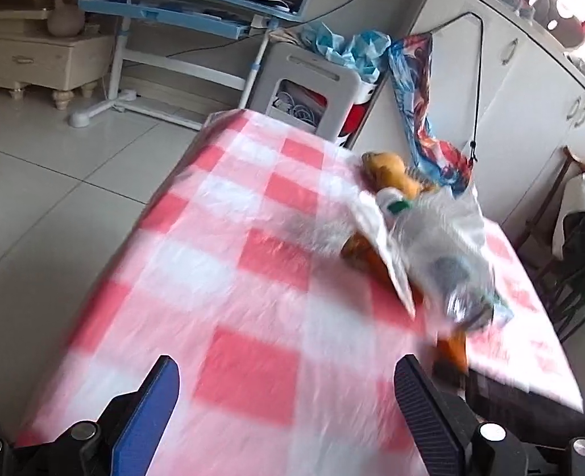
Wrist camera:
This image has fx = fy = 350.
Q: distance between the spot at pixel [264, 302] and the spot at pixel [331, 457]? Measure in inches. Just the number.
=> 4.3
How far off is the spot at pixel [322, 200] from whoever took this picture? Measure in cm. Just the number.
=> 36.9
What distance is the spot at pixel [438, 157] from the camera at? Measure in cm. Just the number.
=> 119.6
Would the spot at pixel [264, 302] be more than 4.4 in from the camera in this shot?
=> Yes.
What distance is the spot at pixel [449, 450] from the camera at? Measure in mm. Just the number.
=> 65
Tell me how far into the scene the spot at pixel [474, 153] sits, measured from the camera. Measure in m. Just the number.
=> 1.234
